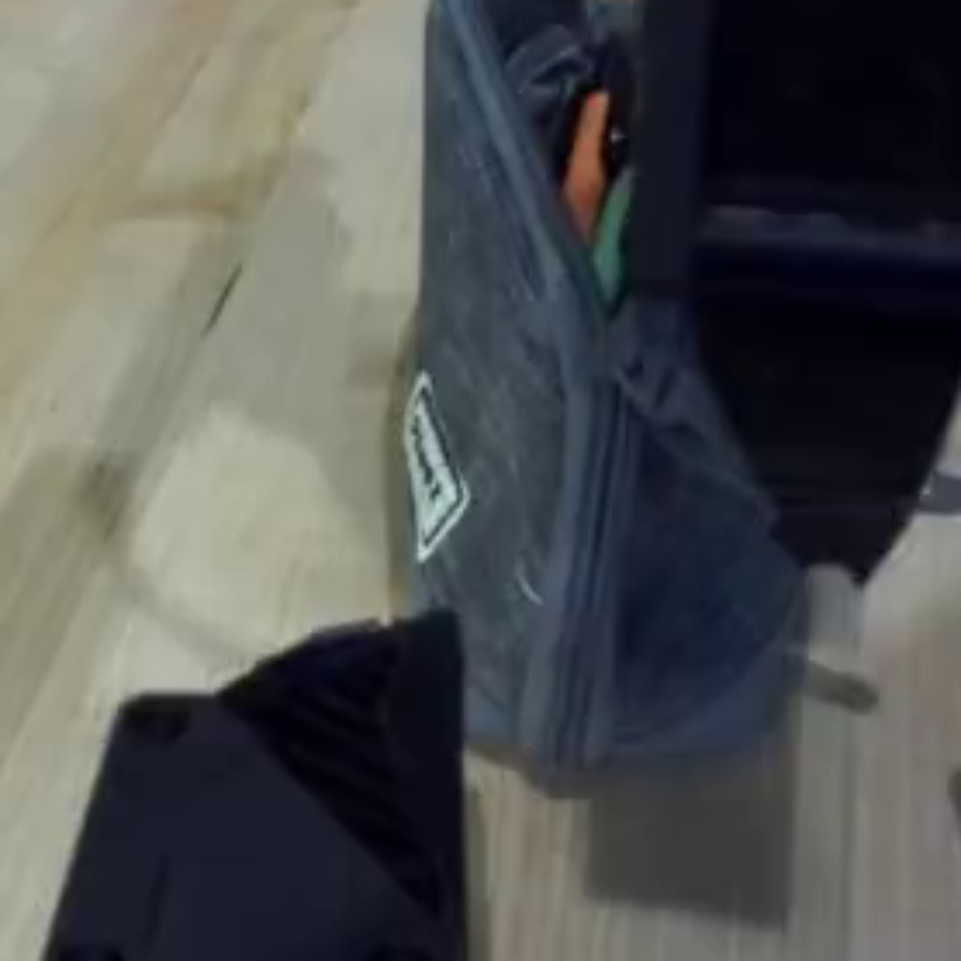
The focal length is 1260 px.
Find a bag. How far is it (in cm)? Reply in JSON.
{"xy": [603, 558], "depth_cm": 21.8}
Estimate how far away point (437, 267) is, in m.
0.26
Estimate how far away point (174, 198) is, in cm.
39.5
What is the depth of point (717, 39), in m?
0.10
